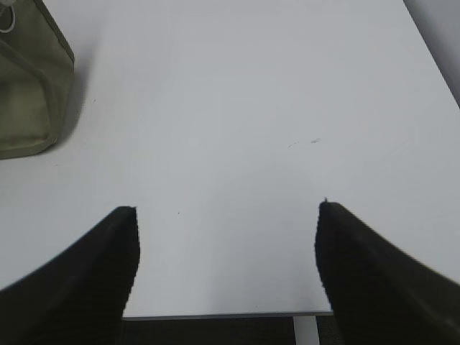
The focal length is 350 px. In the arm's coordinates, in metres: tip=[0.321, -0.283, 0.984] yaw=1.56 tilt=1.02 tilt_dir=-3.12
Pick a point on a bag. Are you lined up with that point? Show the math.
Bag: at (36, 52)
Spot straight below the gripper: (242, 336)
Gap right in the picture ≈ -0.217 m
Gap up in the picture ≈ 0.280 m
Picture right, in the arm's axes = (cos(yaw), sin(yaw)) = (cos(1.56), sin(1.56)) = (0.011, 1.000)
Picture up, in the arm's axes = (-sin(yaw), cos(yaw)) = (-1.000, 0.011)
Move = gap right × picture right + gap up × picture up = -0.217 × (0.011, 1.000) + 0.280 × (-1.000, 0.011) = (-0.282, -0.214) m
Target = tip + move = (0.321, -0.283) + (-0.282, -0.214) = (0.039, -0.497) m
Length of the move = √((-0.282)² + (-0.214)²) = 0.354 m
Lined up (within 0.02 m)? 0.354 ≥ 0.02, so no
